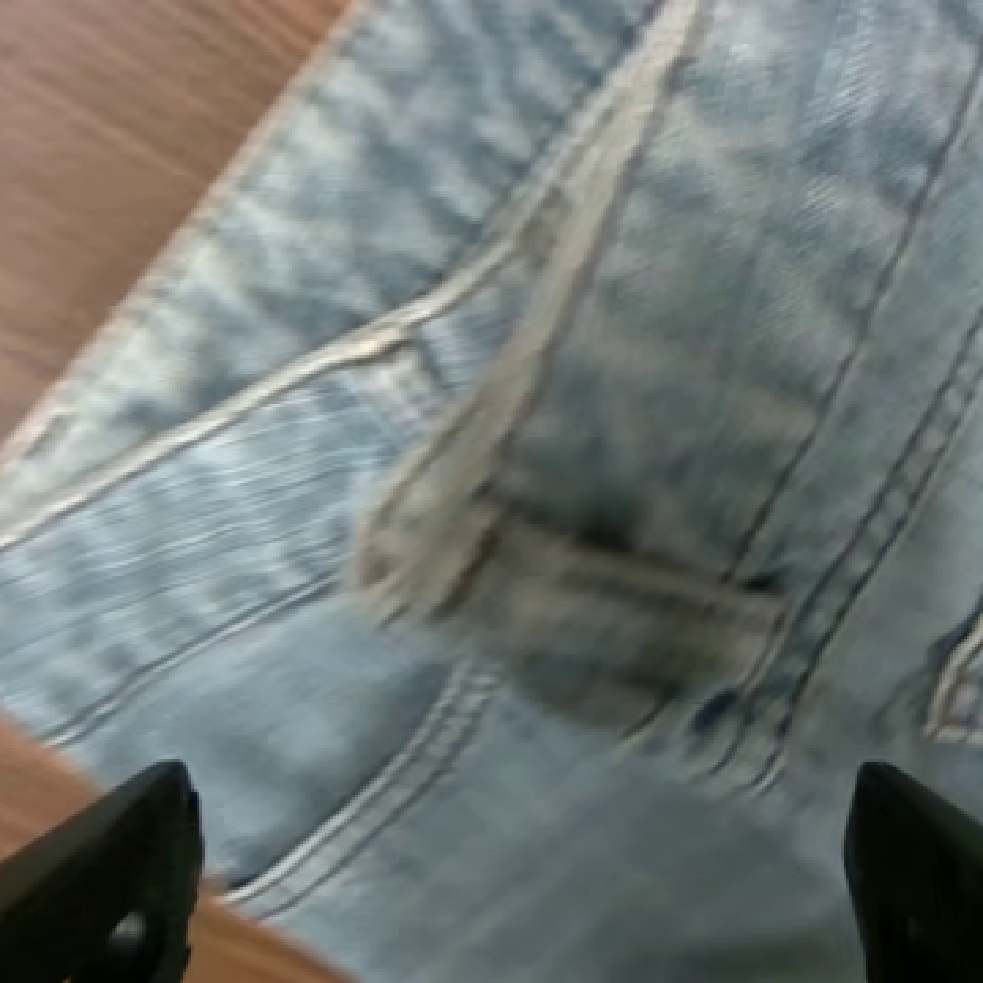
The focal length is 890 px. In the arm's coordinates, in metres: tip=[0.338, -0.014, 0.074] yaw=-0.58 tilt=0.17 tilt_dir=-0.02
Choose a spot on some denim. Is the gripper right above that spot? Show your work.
Denim: at (727, 408)
Going straight down, the gripper lands at: (463, 516)
Gap right in the picture ≈ 0.051 m
Gap up in the picture ≈ 0.020 m
Picture right, in the arm's axes = (cos(yaw), sin(yaw)) = (cos(-0.58), sin(-0.58)) = (0.836, -0.548)
Picture up, in the arm's axes = (-sin(yaw), cos(yaw)) = (0.548, 0.836)
Move = gap right × picture right + gap up × picture up = 0.051 × (0.836, -0.548) + 0.020 × (0.548, 0.836) = (0.054, -0.011) m
New position = tip + move = (0.338, -0.014) + (0.054, -0.011) = (0.392, -0.025) m
Length of the move = √(0.054² + (-0.011)²) = 0.055 m
Lined up (within 0.02 m)? 0.055 ≥ 0.02, so no
